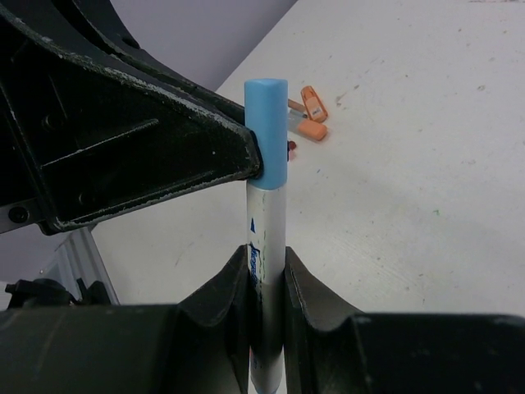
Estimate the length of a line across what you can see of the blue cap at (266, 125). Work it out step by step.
Actual size ≈ 3.0 cm
Edge pixels: (266, 79), (266, 189)
Apparent size = 189 - 79 = 110 px
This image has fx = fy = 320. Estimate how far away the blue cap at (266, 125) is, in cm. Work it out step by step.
Distance = focal length * actual size / apparent size = 320 * 3.0 / 110 = 8.7 cm
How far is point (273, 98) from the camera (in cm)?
8.7
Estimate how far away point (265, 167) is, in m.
0.094
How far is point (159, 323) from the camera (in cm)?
3.3
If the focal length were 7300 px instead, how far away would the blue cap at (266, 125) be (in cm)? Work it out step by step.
Distance = focal length * actual size / apparent size = 7300 * 3.0 / 110 = 199.1 cm
